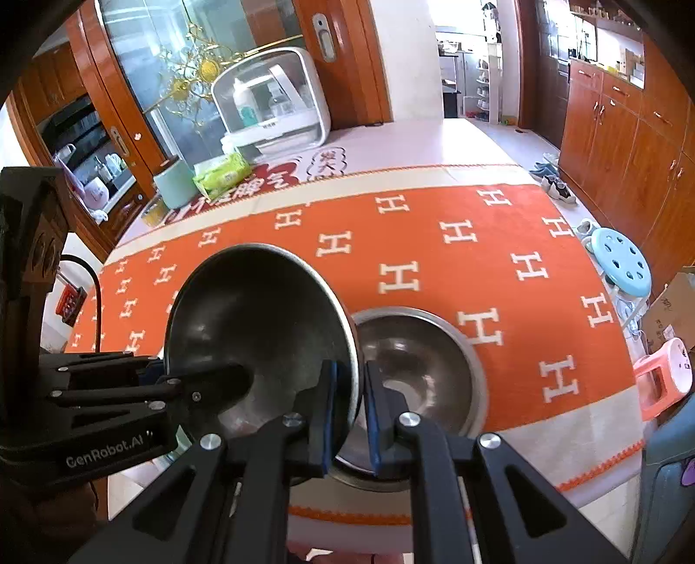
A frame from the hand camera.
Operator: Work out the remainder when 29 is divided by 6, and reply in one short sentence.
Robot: The remainder is 5.
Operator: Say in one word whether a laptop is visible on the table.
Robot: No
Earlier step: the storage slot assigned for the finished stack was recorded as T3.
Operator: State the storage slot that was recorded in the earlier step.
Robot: Slot T3
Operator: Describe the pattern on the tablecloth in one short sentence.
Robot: It has rows of white H-shaped marks.
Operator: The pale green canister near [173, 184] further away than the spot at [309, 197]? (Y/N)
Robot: Y
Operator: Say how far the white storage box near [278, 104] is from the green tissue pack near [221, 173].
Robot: 22.4 centimeters
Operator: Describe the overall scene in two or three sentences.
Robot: A black robotic gripper is at a table in a home, with a shiny metal bowl tilted up at its jaws and another metal bowl resting on the table. Farther back on the table are a white storage box with a clear cover, a green packet and a pale green canister. Wooden cabinets, shoes and plastic stools are visible to the right.
